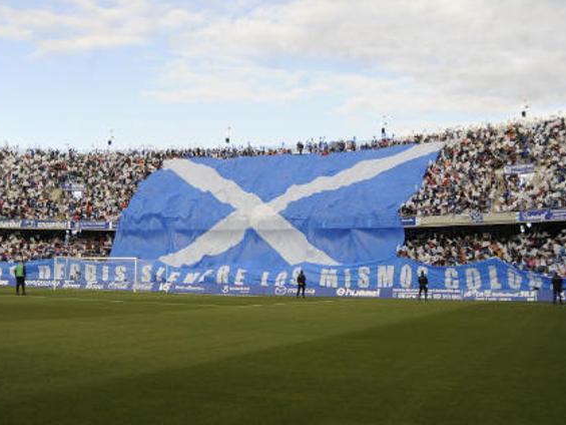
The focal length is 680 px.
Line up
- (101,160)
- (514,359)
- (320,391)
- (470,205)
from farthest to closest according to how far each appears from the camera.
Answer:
(101,160), (470,205), (514,359), (320,391)

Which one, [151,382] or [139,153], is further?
[139,153]

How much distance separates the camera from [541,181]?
49.6 m

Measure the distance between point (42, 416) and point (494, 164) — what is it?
165 ft

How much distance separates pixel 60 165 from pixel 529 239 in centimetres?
4831

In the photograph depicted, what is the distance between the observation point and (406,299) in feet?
136

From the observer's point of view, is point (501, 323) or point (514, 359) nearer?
point (514, 359)

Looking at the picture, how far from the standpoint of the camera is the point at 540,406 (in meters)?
8.40

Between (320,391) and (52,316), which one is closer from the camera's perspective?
(320,391)

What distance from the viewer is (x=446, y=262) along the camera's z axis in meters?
49.7

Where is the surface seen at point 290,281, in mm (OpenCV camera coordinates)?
(503, 4908, 48596)

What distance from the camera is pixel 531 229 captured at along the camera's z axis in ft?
161

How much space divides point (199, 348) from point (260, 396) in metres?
5.61

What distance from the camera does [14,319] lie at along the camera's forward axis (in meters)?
20.8

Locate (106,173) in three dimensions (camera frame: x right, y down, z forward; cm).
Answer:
(-1831, -401, 7049)

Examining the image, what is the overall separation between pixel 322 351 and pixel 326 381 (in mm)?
3960

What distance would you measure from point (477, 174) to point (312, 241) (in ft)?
46.4

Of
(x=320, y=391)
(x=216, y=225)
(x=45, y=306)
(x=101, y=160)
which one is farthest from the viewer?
(x=101, y=160)

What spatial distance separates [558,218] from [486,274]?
785 cm

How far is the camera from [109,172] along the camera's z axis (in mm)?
70550

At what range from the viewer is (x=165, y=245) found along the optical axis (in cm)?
6047

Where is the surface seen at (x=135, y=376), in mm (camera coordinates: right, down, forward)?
(-2239, 2490, 10339)

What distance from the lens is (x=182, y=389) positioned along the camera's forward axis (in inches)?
365
